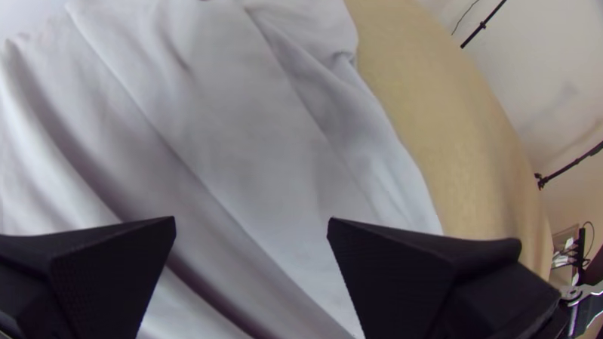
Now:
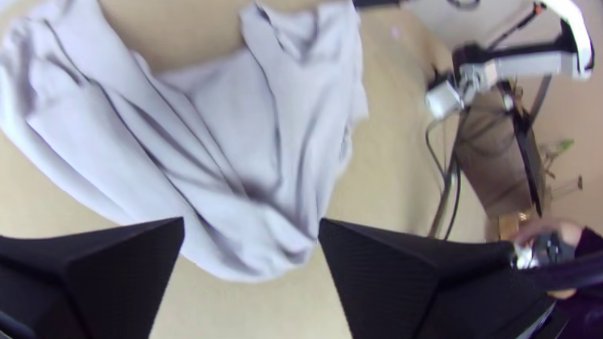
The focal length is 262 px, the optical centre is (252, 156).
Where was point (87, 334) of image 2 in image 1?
on the gripper
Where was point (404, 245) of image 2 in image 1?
on the gripper
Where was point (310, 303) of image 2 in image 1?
out of view
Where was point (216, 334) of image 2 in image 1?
out of view
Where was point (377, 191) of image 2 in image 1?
out of view
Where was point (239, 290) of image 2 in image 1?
out of view
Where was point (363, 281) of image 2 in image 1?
on the gripper
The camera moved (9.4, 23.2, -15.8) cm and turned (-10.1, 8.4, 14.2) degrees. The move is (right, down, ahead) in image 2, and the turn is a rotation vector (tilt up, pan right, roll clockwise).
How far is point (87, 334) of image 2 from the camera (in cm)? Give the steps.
Same point in image 1: it moves with the camera, so can't triangulate
Depth by eye: about 4.2 cm
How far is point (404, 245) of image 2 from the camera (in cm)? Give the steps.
Same point in image 1: it moves with the camera, so can't triangulate
Depth by eye: about 5.7 cm
